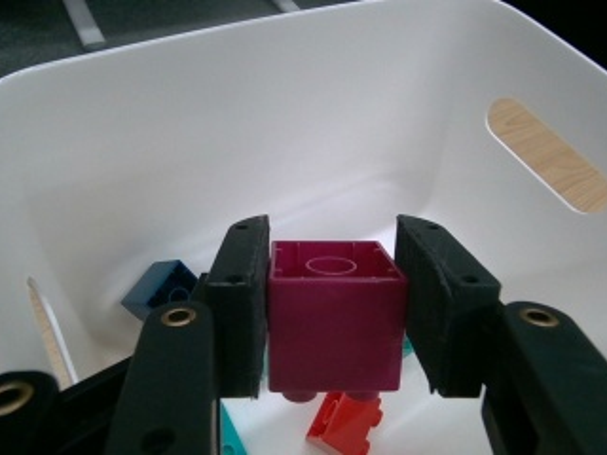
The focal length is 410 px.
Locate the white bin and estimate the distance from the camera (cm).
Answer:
(175,122), 18.2 cm

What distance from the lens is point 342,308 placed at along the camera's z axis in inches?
3.74

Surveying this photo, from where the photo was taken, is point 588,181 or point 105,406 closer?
point 105,406

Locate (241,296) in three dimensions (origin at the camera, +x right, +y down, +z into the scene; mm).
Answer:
(-11, 13, 76)

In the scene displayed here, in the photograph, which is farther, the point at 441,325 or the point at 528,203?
the point at 528,203

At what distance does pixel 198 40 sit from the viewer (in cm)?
15.9

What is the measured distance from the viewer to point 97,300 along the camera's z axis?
22.4cm

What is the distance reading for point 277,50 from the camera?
0.185m

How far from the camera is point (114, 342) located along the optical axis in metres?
0.222

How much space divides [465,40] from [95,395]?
0.251 meters

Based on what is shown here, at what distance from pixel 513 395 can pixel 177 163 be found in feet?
0.574

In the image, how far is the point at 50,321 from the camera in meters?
0.148

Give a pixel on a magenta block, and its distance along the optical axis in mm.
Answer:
(336, 321), 96 mm

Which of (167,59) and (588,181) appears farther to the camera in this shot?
(588,181)

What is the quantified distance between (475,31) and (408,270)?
195 millimetres

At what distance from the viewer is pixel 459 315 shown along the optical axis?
0.245 feet

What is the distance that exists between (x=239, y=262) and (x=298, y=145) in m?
0.173

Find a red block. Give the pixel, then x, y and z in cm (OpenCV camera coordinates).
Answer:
(346, 423), at (2.2, 10.2, 21.3)

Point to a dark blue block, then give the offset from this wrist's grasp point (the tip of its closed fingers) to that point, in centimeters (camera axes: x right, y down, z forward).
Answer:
[158, 287], offset (-8.3, 2.4, 9.9)

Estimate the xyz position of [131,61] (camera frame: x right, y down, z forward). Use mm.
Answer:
(-63, -61, 148)

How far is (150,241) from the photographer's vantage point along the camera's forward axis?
235 millimetres
